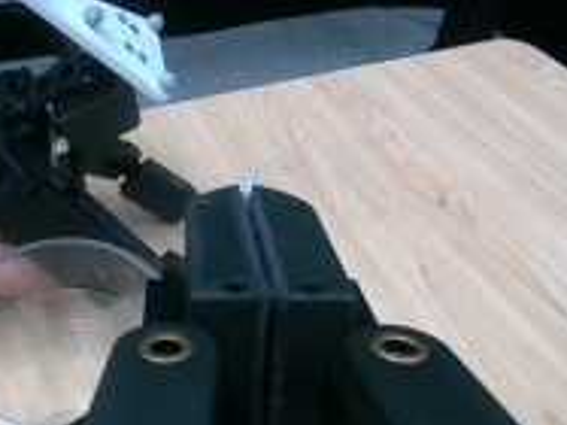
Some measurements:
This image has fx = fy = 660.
What's the z-distance of the wooden table at (520,201) from the camera? 42.3 cm
need distance the surface at (253,50) to the surface at (113,390) 132.1 cm
